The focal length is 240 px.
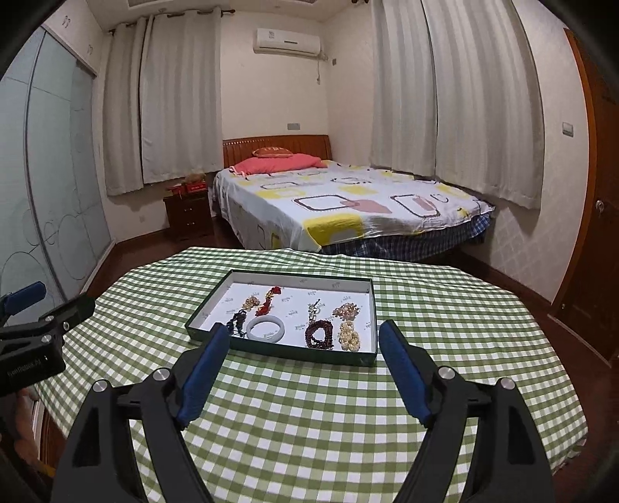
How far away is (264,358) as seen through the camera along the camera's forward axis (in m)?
0.37

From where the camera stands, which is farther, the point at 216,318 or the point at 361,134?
the point at 361,134

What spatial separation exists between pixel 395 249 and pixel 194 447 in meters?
0.95

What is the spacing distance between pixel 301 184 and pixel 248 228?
1.385ft

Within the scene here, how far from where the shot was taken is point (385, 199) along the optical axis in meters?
1.07

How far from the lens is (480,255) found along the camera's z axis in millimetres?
1459

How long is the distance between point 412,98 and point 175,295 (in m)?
2.15

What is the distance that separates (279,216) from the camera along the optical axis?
2.903ft

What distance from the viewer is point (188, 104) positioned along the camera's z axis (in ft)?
6.15

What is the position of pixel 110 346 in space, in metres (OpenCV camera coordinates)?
(-0.410, 0.173, 0.361)

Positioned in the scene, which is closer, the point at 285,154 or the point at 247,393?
the point at 247,393

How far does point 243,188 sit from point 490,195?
174.6cm

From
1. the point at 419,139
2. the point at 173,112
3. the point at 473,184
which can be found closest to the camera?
the point at 473,184

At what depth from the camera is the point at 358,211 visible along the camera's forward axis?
0.86 m

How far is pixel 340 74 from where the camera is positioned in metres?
2.21

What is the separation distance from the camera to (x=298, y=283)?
21.34 inches

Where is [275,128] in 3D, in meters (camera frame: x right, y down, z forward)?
(-0.334, -1.670, 2.554)

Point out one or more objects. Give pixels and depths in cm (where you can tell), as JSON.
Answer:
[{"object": "pale jade bangle", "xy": [266, 329]}, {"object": "dark green shallow box", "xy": [366, 357], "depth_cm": 32.9}, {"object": "dark bead string", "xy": [237, 320]}, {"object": "dark red bead bracelet", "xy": [320, 336]}, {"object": "wooden door", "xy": [596, 193]}]
